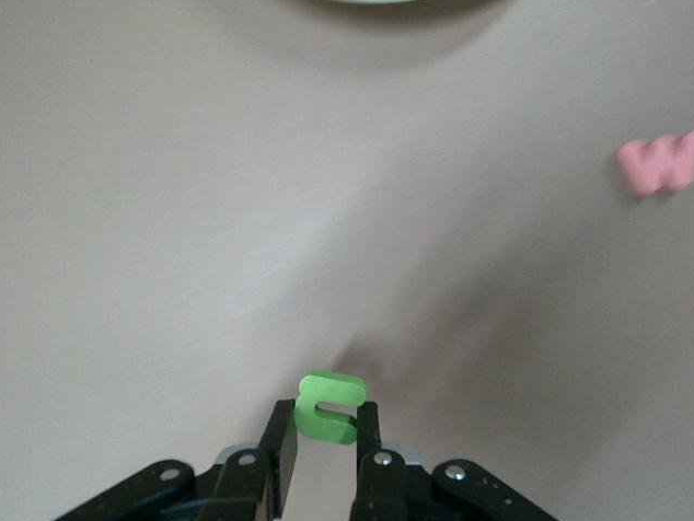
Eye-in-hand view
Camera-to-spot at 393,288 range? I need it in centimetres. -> 20.4
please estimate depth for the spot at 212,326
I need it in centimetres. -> 20.8
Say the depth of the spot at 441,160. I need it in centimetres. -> 20.3
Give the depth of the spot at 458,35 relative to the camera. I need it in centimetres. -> 20.1
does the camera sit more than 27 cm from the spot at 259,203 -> no
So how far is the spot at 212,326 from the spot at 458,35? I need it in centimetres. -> 18.3
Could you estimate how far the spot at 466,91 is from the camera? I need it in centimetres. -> 20.2
